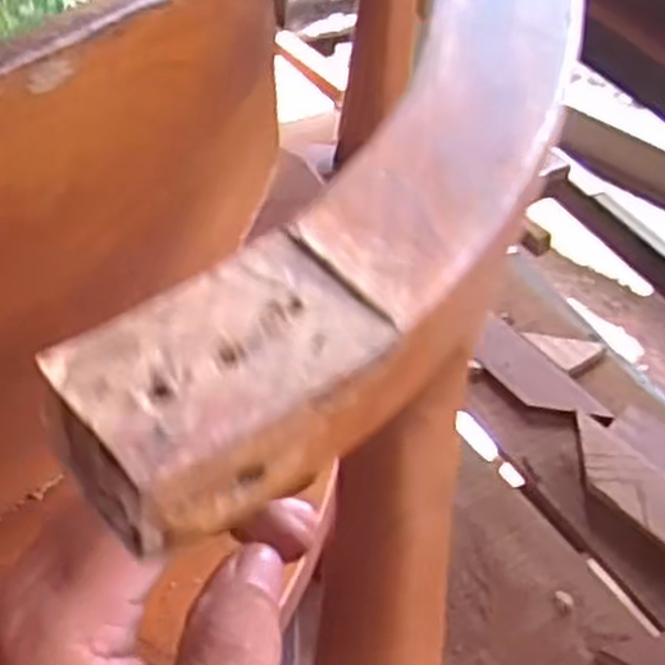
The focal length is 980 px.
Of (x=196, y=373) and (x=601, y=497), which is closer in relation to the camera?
(x=196, y=373)

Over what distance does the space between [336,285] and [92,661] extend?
4.25 inches

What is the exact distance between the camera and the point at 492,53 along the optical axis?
235mm

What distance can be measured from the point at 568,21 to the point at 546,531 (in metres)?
0.694

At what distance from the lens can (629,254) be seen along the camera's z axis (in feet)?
4.376

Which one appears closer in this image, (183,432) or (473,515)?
(183,432)

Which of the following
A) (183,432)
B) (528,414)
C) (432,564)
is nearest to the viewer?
(183,432)

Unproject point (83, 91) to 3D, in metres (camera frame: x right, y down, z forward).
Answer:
(-0.069, -0.067, 0.268)

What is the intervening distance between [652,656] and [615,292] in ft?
4.908

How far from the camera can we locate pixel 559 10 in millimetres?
249

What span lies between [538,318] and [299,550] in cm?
85.3

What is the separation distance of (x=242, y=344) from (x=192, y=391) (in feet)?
0.042

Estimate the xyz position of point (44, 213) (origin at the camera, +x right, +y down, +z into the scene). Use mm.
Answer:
(-85, -35, 285)

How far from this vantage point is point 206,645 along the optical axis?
0.741ft

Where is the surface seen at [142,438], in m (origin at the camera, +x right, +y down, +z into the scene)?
(-0.030, 0.017, 0.153)

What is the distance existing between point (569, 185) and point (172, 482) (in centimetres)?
128.9

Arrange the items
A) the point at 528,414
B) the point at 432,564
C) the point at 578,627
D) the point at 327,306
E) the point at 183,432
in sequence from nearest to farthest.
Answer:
1. the point at 183,432
2. the point at 327,306
3. the point at 432,564
4. the point at 578,627
5. the point at 528,414

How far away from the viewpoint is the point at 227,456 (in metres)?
0.155

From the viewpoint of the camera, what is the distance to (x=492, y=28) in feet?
0.794

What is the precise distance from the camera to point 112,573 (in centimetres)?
22.7

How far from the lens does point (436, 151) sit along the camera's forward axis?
206 millimetres

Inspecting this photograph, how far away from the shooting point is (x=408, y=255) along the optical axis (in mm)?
185

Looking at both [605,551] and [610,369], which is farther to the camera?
[610,369]
